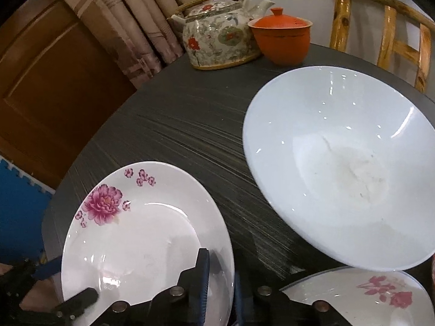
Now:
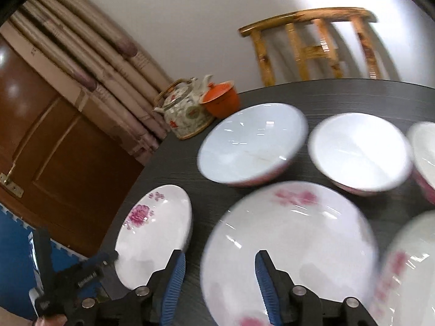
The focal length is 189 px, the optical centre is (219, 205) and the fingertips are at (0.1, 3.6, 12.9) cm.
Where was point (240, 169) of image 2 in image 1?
[311, 173]
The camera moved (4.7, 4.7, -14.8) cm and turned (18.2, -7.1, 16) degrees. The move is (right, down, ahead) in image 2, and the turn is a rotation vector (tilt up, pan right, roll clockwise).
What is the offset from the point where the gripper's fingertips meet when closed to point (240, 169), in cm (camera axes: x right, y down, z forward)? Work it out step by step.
Same point in image 1: (311, 173)
Lens distortion: significant, but it mostly cancels in the depth
Without the rotation = (311, 173) rotated by (-18.2, 7.1, -16) degrees = (334, 204)
Disparity in x = 334 − 240 = 94 px
Pixels from centre = 334 − 219 = 115 px
Depth = (focal length × move right − pixels from centre × move ahead) / disparity = (189 × 4.7 − 115 × (-14.8)) / 94 = (888.3 − (-1702)) / 94 = 2590.3 / 94 = 27.6 cm
Right of the camera = (x − centre x) × depth / focal length = (240 − 219) × 27.6 / 189 = 3.1 cm
Down from the camera = (y − centre y) × depth / focal length = (169 − 205) × 27.6 / 189 = -5.3 cm
Offset = (right, down, depth) − fingertips = (3.1, -5.3, 27.6) − (0.1, 3.6, 12.9) = (3.0, -8.9, 14.7) cm
Between the fingers? no
